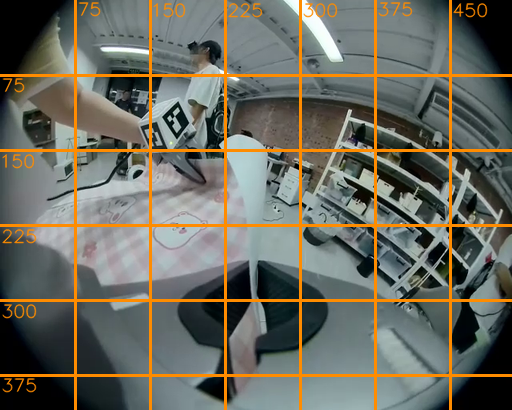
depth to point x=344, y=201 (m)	1.56
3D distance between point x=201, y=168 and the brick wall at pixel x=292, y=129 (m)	3.25
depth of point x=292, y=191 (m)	2.38
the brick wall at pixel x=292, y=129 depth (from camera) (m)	2.77
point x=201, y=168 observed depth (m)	0.26
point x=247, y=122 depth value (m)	3.95
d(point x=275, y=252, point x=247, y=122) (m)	4.43
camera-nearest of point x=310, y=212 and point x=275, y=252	point x=275, y=252
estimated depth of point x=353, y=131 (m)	1.67
